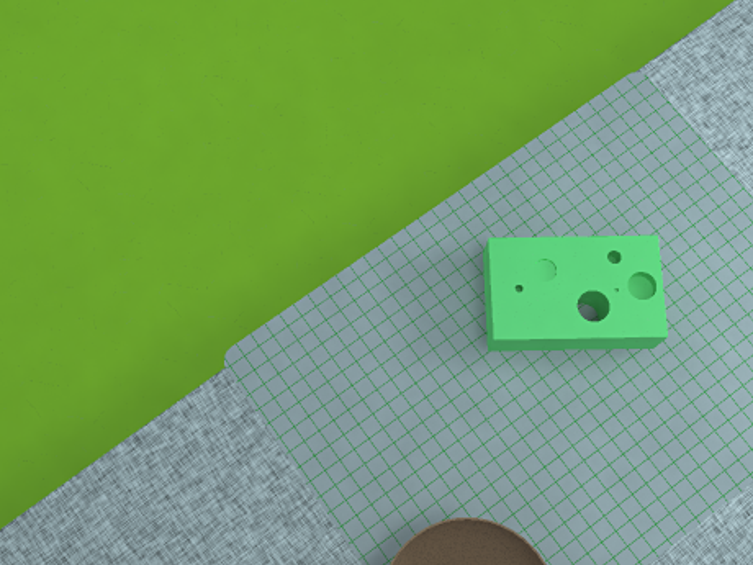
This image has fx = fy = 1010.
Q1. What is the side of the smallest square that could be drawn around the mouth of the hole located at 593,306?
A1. About 0.034 m.

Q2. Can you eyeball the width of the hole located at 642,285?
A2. About 0.031 m.

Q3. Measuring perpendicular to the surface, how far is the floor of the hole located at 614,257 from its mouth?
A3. About 0.020 m.

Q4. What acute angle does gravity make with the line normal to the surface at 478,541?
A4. About 54°.

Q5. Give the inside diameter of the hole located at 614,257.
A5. About 0.015 m.

